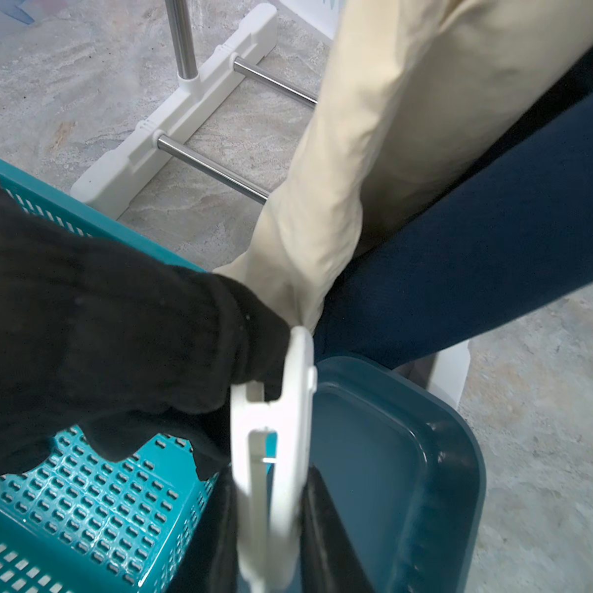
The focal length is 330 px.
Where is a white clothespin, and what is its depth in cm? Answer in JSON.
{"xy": [260, 557], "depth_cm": 8.2}
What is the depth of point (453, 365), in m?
0.310
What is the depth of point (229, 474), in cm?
9.1
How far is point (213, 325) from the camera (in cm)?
7.9
